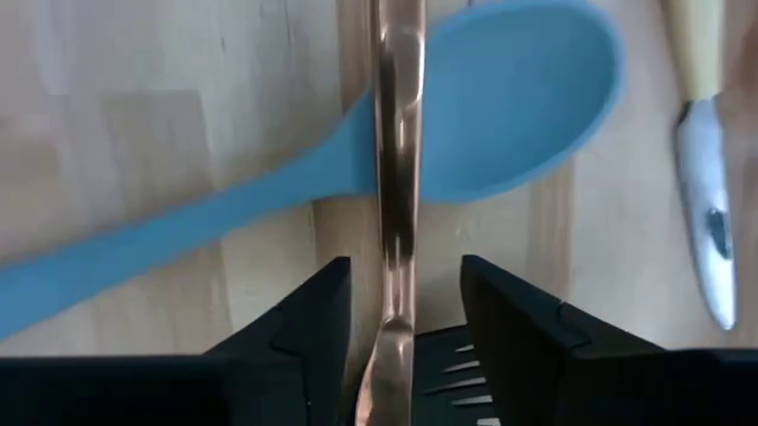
Question: Suppose the wrist-camera picture is spun 180 degrees. Of the grey-blue spoon at x=498, y=108 or the thin copper handle at x=397, y=178, which ends up closer to the image's top?
Answer: the thin copper handle

Question: To drag a selection box from the center of the grey-blue spoon at x=498, y=108 to the center of the thin copper handle at x=397, y=178 in top-origin pixel coordinates, would the y displacement be negative or positive?
Answer: positive

